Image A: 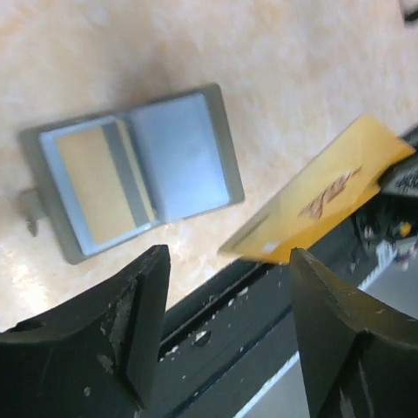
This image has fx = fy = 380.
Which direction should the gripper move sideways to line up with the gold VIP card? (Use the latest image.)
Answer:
right
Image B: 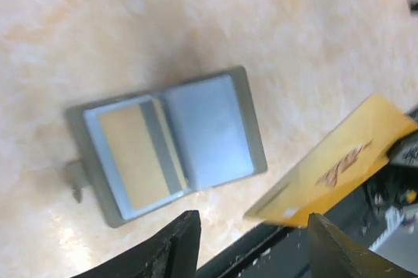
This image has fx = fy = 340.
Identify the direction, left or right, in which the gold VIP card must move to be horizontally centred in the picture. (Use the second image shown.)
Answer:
left
